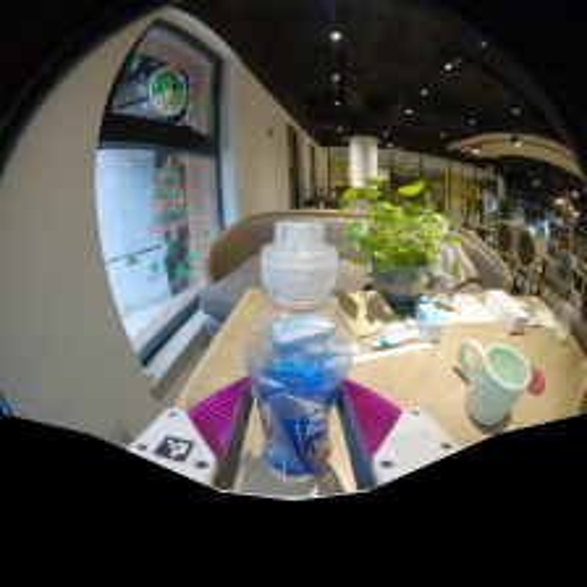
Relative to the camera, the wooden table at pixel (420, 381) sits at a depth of 0.298 meters.
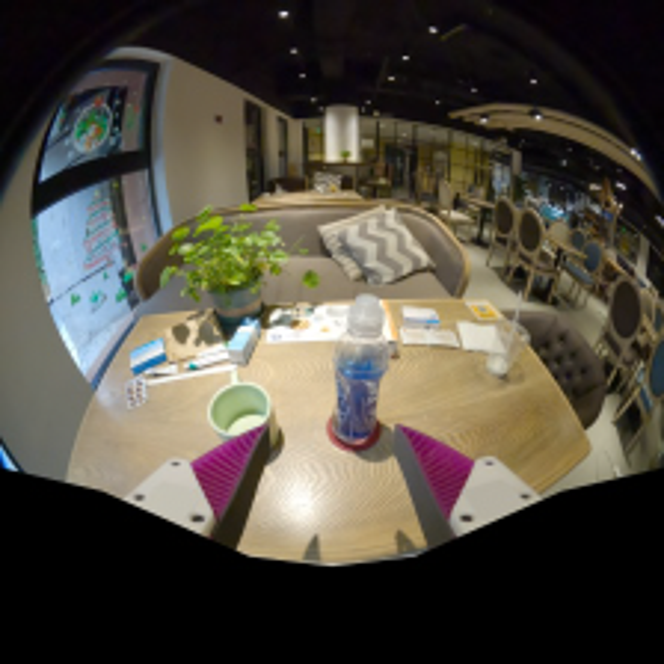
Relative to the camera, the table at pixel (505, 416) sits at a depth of 0.403 meters.
